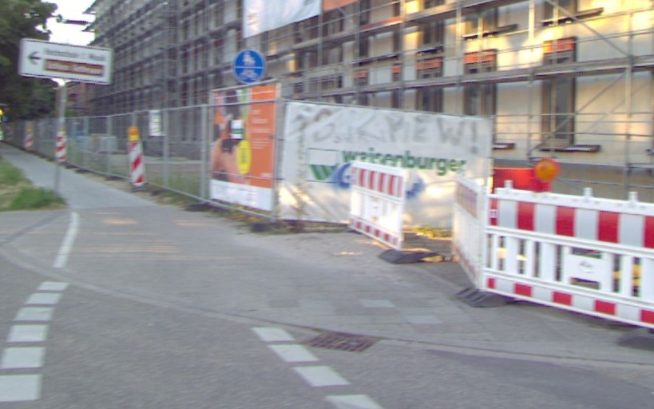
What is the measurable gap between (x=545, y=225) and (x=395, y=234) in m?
3.14

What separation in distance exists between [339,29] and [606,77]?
12281mm

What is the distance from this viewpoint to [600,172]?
1901cm

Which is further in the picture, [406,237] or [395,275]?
[406,237]

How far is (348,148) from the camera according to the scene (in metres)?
12.3

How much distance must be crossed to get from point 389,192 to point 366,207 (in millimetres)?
919

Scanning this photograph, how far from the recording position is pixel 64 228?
1229cm

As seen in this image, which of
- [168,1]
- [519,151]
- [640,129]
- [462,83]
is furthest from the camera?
[168,1]

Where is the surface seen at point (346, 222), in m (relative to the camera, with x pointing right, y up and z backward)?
(0.27, -0.25, -11.79)

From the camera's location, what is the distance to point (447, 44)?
2454cm

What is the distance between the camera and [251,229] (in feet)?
39.7

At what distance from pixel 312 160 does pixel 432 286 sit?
170 inches

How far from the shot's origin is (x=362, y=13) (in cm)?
3081

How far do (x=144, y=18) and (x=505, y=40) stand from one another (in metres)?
47.8

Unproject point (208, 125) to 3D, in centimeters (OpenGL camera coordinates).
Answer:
(-229, 146, -1507)

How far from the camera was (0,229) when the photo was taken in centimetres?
1211

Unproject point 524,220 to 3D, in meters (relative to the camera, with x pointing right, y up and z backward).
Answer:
(1.80, -0.13, -7.38)

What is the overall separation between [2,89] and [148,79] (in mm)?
18343

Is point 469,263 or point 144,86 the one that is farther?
point 144,86

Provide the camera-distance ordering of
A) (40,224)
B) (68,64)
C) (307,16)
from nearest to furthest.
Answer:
(40,224)
(68,64)
(307,16)

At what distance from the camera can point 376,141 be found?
1230 centimetres

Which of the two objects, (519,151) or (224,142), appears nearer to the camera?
(224,142)

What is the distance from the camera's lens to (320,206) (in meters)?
12.3
